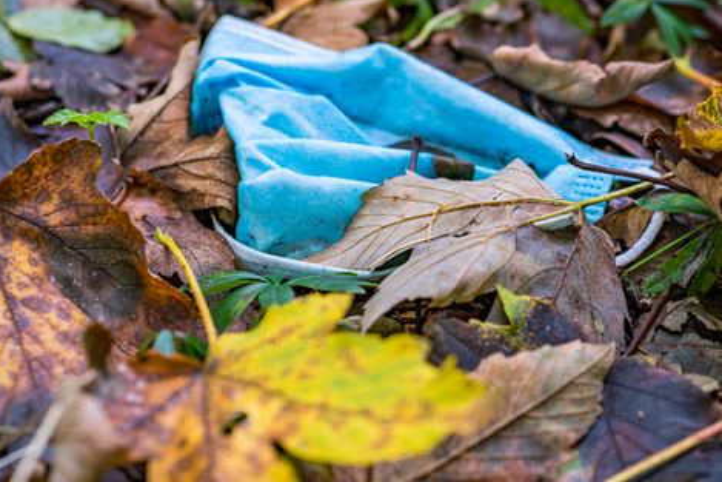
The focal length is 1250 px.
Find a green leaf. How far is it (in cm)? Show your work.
Position in the image: (71, 28)
Edges: (6, 20), (130, 34)
Apparent size = √((130 - 6)² + (34 - 20)²) = 125 px
Real size ≈ 5.5 cm
Depth = focal length · real size / apparent size = 1250 · 5.5 / 125 = 55.0 cm
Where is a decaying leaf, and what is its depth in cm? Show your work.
Position in the image: (482, 247)
Edges: (353, 222), (615, 274)
Apparent size = √((615 - 353)² + (274 - 222)²) = 267 px
Real size ≈ 8.3 cm
Depth = focal length · real size / apparent size = 1250 · 8.3 / 267 = 38.9 cm
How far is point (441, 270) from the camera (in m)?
0.367
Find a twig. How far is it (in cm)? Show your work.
Position in the image: (628, 174)
Edges: (565, 157), (693, 191)
Apparent size = √((693 - 565)² + (191 - 157)²) = 132 px
Real size ≈ 4.2 cm
Depth = focal length · real size / apparent size = 1250 · 4.2 / 132 = 39.8 cm
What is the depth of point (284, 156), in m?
0.437
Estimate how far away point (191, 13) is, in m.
0.587
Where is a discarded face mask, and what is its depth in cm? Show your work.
Position in the image: (356, 131)
Edges: (193, 116), (648, 162)
Apparent size = √((648 - 193)² + (162 - 116)²) = 457 px
Real size ≈ 17.0 cm
Depth = focal length · real size / apparent size = 1250 · 17.0 / 457 = 46.5 cm
